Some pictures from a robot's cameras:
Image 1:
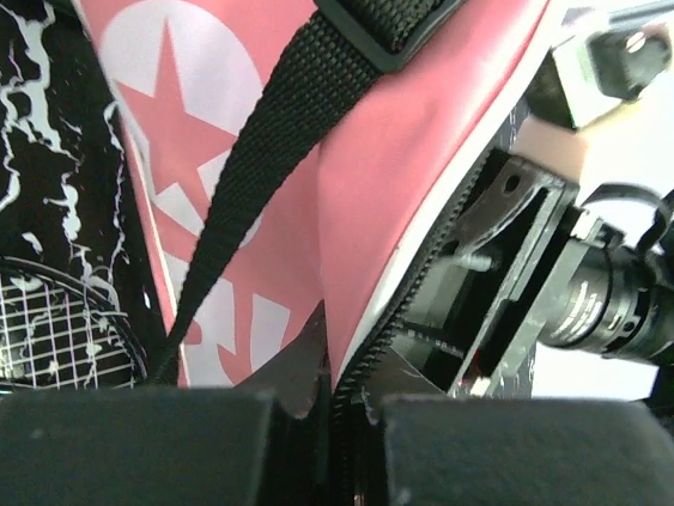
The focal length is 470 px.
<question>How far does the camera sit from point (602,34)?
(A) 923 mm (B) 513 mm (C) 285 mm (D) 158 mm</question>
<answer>(D)</answer>
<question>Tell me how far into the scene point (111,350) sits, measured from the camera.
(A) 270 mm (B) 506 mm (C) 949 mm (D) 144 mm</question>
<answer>(A)</answer>
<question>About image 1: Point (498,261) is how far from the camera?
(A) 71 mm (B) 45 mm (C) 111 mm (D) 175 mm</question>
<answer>(D)</answer>
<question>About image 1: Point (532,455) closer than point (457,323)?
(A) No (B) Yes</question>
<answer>(B)</answer>
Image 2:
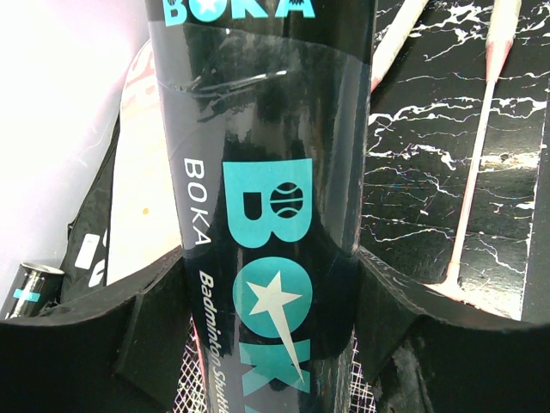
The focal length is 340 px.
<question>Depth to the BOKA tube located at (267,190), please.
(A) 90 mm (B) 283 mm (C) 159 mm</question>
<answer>(A)</answer>
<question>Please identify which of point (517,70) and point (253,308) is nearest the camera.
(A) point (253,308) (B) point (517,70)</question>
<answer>(A)</answer>
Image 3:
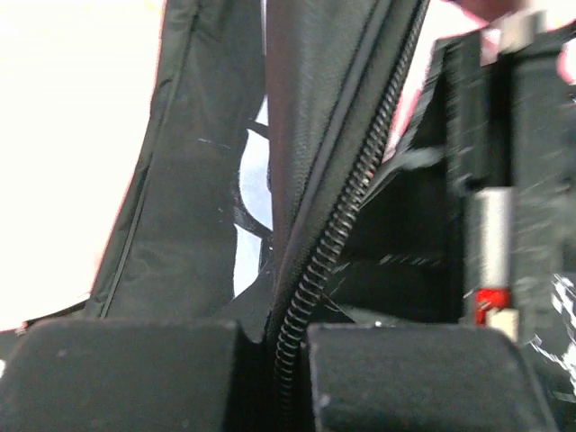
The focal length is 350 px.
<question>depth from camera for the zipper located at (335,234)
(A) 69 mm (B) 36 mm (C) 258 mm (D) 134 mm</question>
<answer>(A)</answer>
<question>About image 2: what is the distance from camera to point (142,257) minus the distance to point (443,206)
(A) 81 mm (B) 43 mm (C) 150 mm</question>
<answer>(C)</answer>
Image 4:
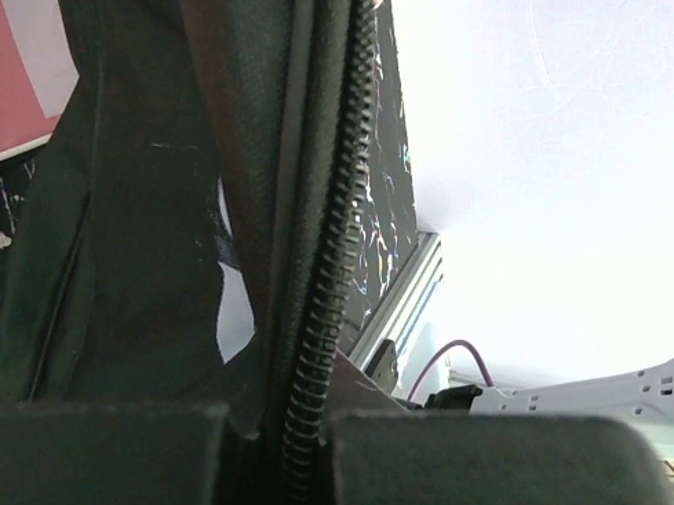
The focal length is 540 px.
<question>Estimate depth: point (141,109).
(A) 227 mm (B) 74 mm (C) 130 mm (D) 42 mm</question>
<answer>(A)</answer>
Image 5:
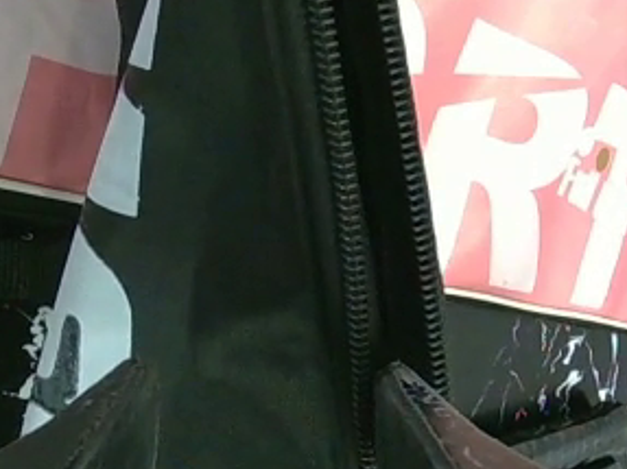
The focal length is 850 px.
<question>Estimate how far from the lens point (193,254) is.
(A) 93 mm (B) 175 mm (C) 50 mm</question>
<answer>(B)</answer>
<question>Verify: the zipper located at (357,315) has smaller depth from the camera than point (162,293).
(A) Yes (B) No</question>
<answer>(A)</answer>
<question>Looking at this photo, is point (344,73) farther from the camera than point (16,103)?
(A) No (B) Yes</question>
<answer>(A)</answer>
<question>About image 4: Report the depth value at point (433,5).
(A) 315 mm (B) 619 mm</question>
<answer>(B)</answer>
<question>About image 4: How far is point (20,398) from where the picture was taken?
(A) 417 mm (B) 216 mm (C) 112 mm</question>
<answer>(B)</answer>
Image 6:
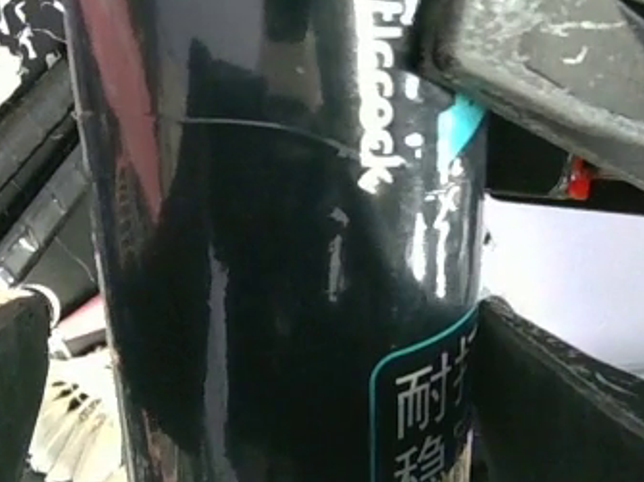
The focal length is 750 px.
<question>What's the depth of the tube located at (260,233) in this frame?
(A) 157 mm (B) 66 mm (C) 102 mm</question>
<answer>(C)</answer>
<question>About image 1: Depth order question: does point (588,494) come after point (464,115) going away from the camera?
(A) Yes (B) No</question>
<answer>(B)</answer>
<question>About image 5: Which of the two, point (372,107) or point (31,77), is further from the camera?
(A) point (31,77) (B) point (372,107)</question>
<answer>(A)</answer>
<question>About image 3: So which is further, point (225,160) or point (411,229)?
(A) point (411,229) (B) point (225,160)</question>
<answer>(B)</answer>
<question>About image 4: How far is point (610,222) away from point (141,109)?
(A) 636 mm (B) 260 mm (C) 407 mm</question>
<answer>(A)</answer>
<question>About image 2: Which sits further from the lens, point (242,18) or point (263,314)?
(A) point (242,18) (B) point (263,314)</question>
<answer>(B)</answer>
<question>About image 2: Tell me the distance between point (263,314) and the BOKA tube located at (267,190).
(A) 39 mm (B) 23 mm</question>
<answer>(A)</answer>
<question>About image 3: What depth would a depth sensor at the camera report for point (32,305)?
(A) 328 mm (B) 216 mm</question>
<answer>(B)</answer>
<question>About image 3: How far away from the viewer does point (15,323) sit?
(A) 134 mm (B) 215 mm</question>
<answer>(B)</answer>
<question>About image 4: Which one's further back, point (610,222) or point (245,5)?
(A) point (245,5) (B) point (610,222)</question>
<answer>(B)</answer>
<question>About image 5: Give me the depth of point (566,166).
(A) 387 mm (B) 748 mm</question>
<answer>(A)</answer>
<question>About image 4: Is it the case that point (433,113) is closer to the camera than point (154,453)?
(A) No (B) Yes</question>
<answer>(A)</answer>
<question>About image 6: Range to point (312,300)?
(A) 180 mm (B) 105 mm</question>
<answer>(B)</answer>
